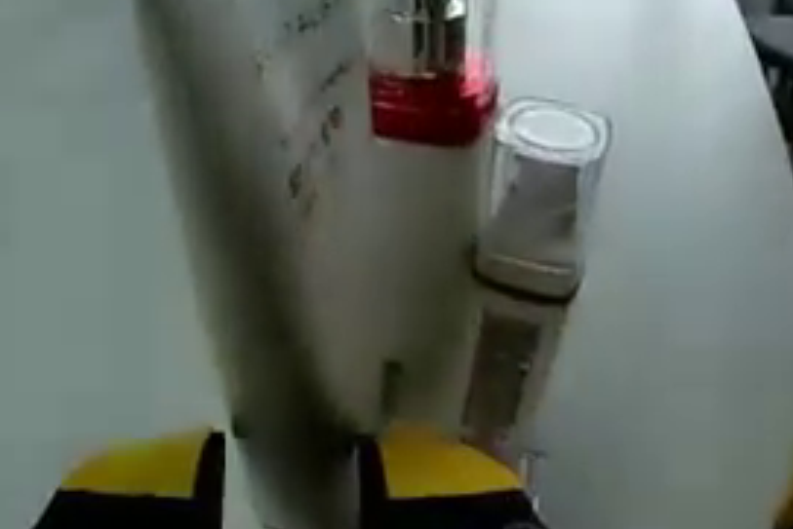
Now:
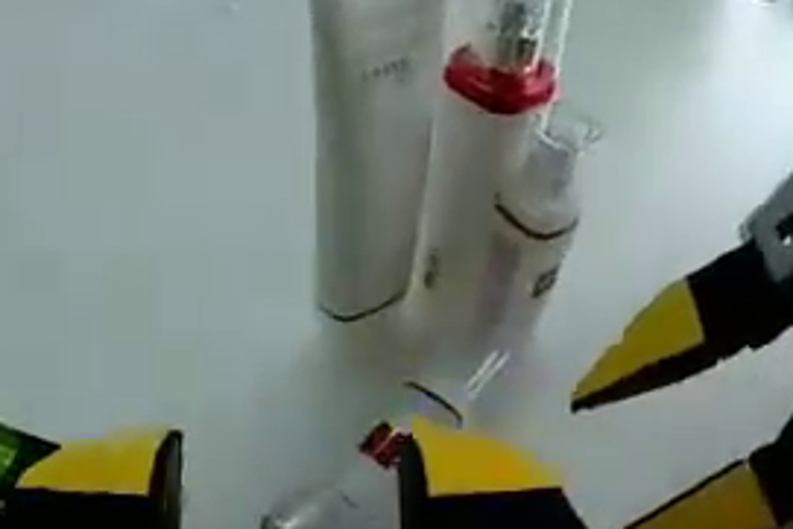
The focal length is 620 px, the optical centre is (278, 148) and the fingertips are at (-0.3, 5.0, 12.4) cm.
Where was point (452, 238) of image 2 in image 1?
[418, 335]
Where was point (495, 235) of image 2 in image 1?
[484, 316]
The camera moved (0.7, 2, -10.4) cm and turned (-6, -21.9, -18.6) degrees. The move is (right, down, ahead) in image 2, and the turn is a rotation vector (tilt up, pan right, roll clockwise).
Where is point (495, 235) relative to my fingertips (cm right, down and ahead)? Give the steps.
Same point in image 1: (484, 316)
Lens distortion: noticeable, but triangulation still works here
Without the rotation = (484, 316) rotated by (6, 21.9, 18.6) degrees = (712, 385)
Shift in x = 712 - 495 = 217 px
Pixels from centre = 712 - 278 = 434 px
Depth = (focal length * move right - pixels from centre * move ahead) / shift = (620 * 0.7 - 434 * (-10.4)) / 217 = (434 - (-4513.6)) / 217 = 4947.6 / 217 = 22.8 cm
Right of the camera ~ 8.4 cm
Down from the camera ~ 3.4 cm
Offset = (right, down, depth) - fingertips = (8.4, 3.4, 22.8) - (-0.3, 5.0, 12.4) = (8.7, -1.6, 10.4) cm
If I closed now, would that point be between the fingertips? no
